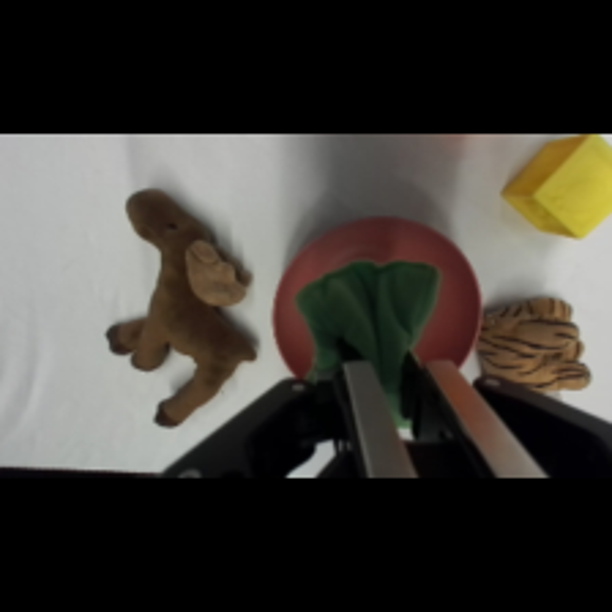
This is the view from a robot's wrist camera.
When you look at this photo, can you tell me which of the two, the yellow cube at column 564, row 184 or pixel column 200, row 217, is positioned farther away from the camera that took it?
Pixel column 200, row 217.

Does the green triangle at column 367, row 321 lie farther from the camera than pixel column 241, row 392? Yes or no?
No.

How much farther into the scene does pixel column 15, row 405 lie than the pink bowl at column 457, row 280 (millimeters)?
118mm.

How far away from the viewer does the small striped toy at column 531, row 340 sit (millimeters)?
276mm.

